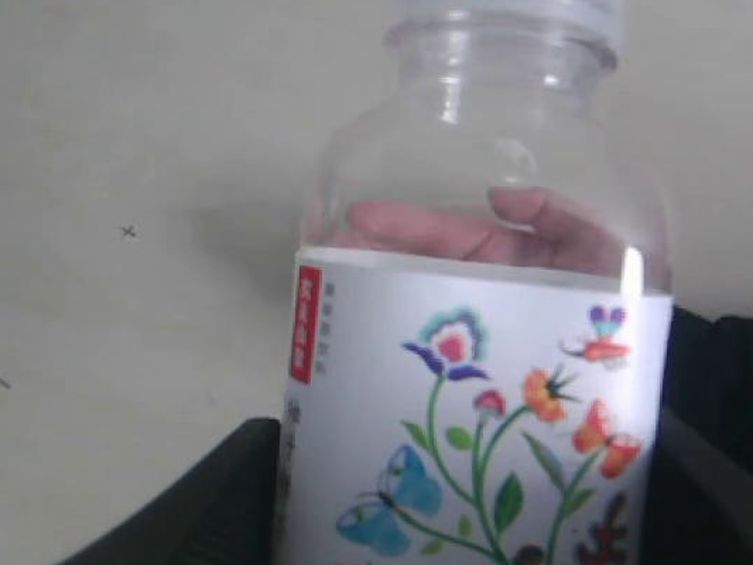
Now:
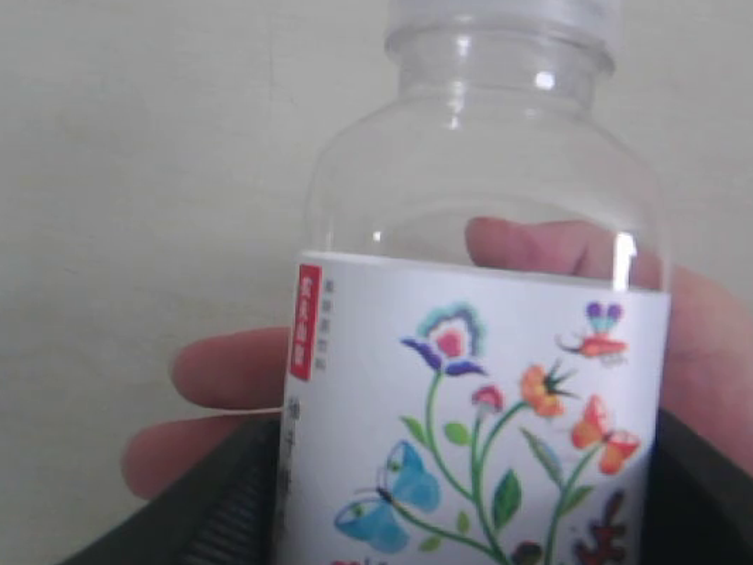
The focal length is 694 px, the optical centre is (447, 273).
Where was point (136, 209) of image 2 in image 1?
[294, 137]
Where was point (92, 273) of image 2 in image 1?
[262, 172]
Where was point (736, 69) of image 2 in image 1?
[672, 108]
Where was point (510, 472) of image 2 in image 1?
moved
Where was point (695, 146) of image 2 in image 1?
[640, 150]
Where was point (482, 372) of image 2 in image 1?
moved
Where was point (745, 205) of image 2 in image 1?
[662, 190]
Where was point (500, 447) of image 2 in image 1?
moved
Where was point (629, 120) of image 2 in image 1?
[603, 129]
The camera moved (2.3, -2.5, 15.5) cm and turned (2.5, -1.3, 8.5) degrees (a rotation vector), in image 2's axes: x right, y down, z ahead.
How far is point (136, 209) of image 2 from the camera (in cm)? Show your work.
Same point in image 1: (294, 137)
Lens distortion: small
With the camera's turn undone = (294, 137) rotated by (-2.5, 1.3, -8.5) degrees = (295, 191)
Shift in x = 295 - 136 = 159 px
Pixels from centre = 295 - 447 = -152 px
Depth = (focal length * move right - pixels from centre * move ahead) / shift = (694 * 2.3 - (-152) * 15.5) / 159 = (1596.2 - (-2356)) / 159 = 3952.2 / 159 = 24.9 cm
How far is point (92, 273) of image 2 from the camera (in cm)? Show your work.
Same point in image 1: (262, 172)
Lens distortion: small
With the camera's turn undone = (262, 172) rotated by (-2.5, 1.3, -8.5) degrees = (269, 230)
Shift in x = 269 - 92 = 177 px
Pixels from centre = 269 - 447 = -178 px
Depth = (focal length * move right - pixels from centre * move ahead) / shift = (694 * 2.3 - (-178) * 15.5) / 177 = (1596.2 - (-2759)) / 177 = 4355.2 / 177 = 24.6 cm
